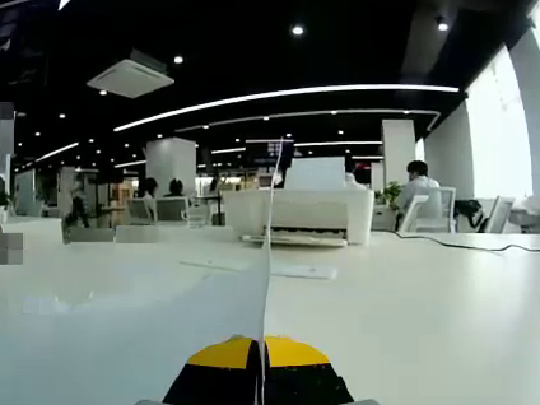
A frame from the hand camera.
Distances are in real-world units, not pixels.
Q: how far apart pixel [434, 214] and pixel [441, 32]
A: about 2158 millimeters
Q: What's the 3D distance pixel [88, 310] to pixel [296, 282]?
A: about 294 millimeters
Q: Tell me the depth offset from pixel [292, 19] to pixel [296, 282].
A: about -2127 millimeters
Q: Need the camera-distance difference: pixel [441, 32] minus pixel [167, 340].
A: about 1984 millimeters
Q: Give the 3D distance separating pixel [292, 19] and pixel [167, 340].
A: about 3213 millimeters
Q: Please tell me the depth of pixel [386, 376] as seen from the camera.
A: about 151 millimeters
